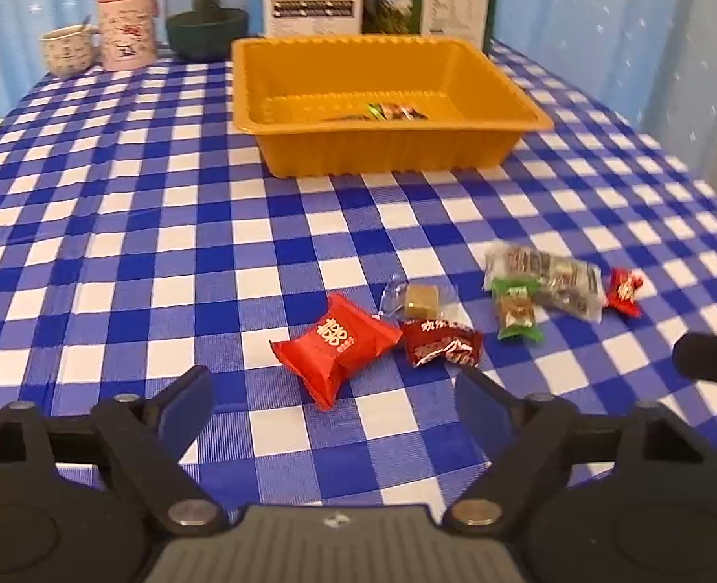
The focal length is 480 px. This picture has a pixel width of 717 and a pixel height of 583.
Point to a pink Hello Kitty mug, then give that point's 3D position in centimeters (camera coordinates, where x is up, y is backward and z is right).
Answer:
(127, 21), at (37.2, -54.3, -32.1)

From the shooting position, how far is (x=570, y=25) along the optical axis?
2.723 ft

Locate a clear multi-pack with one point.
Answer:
(550, 277)

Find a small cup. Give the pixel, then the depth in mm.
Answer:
(67,48), 541 mm

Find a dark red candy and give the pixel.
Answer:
(441, 342)

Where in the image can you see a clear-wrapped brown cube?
(421, 300)

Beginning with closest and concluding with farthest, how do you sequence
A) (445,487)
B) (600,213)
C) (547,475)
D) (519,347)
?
(547,475), (445,487), (519,347), (600,213)

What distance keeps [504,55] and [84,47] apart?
66.2cm

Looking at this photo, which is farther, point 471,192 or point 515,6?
point 515,6

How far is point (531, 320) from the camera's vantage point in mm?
282

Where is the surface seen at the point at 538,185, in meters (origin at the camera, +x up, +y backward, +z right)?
(0.096, -0.422, 0.168)

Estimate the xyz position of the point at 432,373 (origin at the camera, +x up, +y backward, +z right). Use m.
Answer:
(-0.046, -0.269, 0.042)

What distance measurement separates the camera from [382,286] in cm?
31.6

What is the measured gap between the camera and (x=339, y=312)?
0.267 m

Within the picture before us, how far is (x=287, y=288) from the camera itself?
0.309 meters

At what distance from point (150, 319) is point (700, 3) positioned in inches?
46.85

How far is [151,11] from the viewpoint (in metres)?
0.564

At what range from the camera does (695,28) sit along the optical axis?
30.41 inches

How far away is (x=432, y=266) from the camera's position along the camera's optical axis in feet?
1.094

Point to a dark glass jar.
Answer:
(206,15)

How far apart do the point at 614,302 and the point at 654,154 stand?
324 millimetres

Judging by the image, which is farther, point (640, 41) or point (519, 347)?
point (640, 41)

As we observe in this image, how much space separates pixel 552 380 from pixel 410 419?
9.1 centimetres
